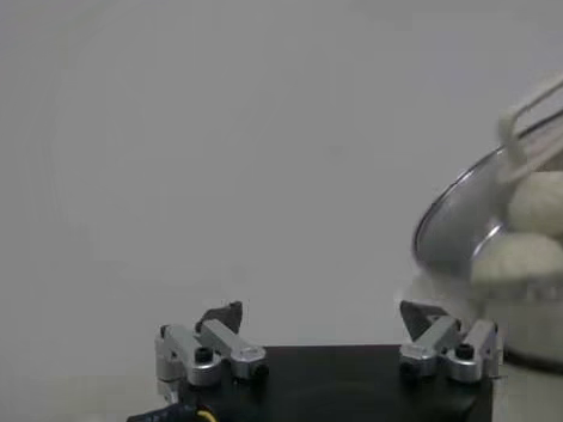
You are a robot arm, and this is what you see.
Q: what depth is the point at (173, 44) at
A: 572 millimetres
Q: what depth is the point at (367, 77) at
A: 579 millimetres
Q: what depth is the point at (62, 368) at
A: 621 millimetres
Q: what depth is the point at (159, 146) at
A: 586 millimetres
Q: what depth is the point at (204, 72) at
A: 575 millimetres
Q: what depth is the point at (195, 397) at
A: 144 millimetres
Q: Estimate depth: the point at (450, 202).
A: 402 millimetres
